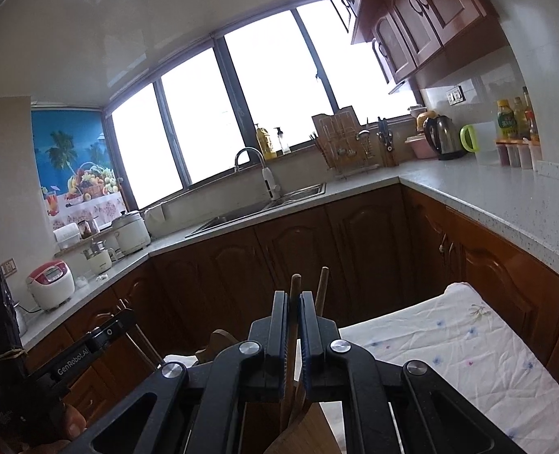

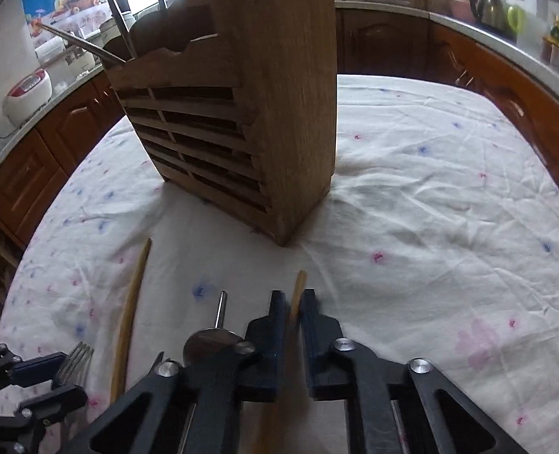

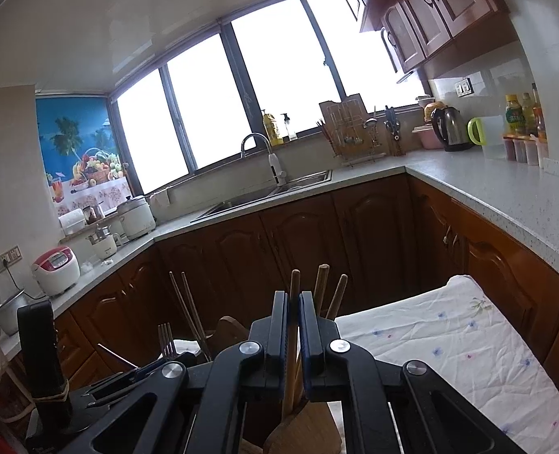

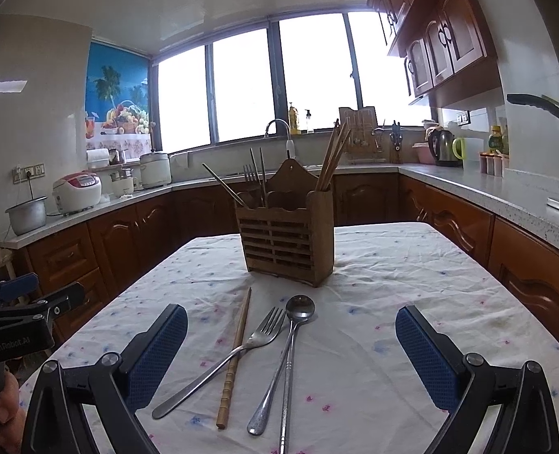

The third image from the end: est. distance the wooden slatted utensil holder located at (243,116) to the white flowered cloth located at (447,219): 14 centimeters
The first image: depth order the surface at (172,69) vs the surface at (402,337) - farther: the surface at (172,69)
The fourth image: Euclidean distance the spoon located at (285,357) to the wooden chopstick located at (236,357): 5 centimeters
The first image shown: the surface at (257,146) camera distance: 180 centimeters
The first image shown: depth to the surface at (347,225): 112 centimeters
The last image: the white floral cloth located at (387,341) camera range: 23 centimeters
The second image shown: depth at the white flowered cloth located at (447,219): 14 centimeters
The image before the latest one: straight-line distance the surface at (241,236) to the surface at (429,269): 92 centimeters
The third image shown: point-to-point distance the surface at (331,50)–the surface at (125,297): 208 centimeters
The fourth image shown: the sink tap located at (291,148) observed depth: 177 centimeters
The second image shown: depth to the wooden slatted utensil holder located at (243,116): 9 centimeters
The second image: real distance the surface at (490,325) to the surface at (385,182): 12 centimeters
